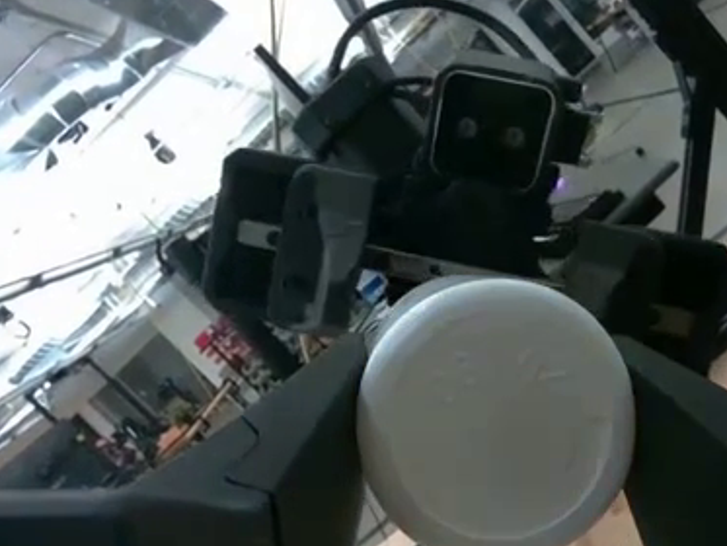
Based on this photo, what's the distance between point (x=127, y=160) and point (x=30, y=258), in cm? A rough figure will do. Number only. 85
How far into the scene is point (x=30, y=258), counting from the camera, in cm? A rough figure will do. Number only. 419
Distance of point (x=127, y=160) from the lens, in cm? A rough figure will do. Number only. 427
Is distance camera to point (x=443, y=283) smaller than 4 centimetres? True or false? False.
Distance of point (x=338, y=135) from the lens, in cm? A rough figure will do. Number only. 30
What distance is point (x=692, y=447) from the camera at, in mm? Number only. 71
